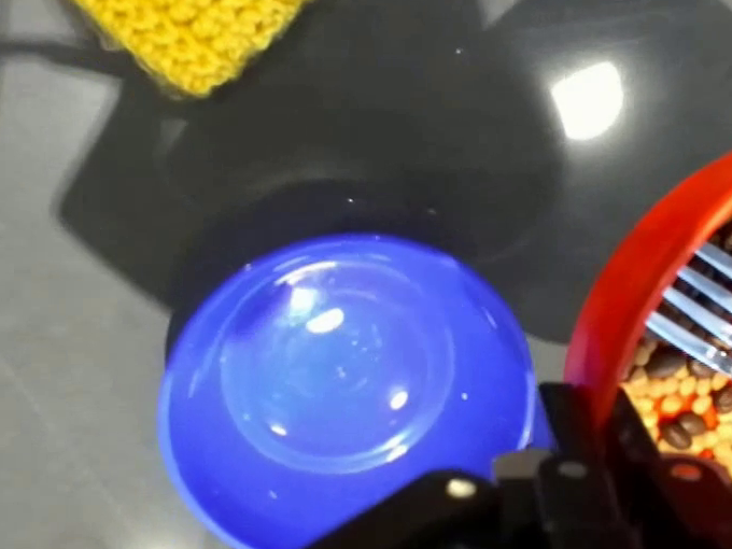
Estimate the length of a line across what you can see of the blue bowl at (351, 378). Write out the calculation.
Physical size ~ 13.6 cm
Opposite edges: (163, 453), (509, 310)
Size in pixels = sqrt((509 - 163)**2 + (453 - 310)**2) = 374 px
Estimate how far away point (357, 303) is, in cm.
32.0
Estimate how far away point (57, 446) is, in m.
0.32
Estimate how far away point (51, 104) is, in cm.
27.0
